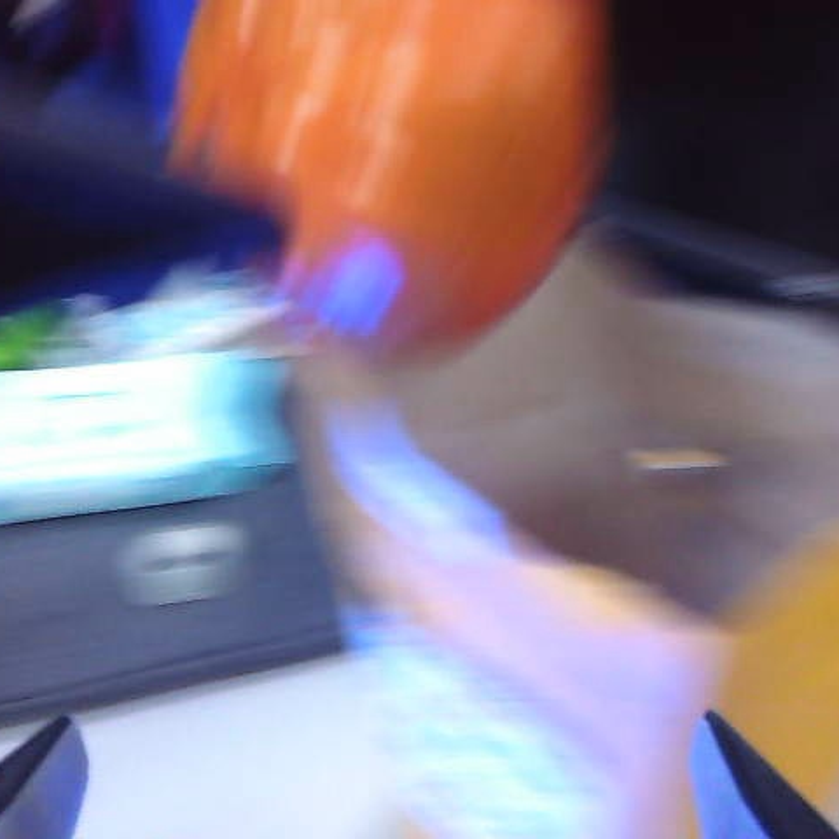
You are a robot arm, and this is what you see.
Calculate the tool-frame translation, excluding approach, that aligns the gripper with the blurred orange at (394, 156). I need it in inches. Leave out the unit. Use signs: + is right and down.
(-0.2, -2.0)

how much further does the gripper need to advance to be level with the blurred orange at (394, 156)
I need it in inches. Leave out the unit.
2.8

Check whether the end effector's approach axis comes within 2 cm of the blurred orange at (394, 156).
No

